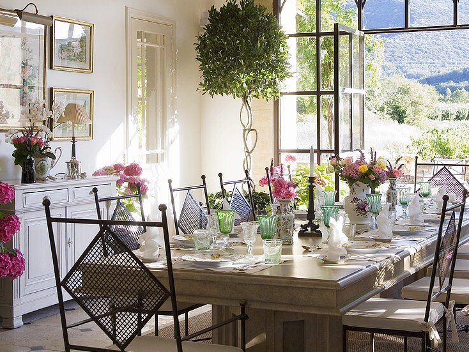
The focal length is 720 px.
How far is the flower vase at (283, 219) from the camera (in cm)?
388.9
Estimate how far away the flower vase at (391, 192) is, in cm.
489.8
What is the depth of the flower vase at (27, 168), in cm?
541.8
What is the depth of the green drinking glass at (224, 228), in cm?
368.0
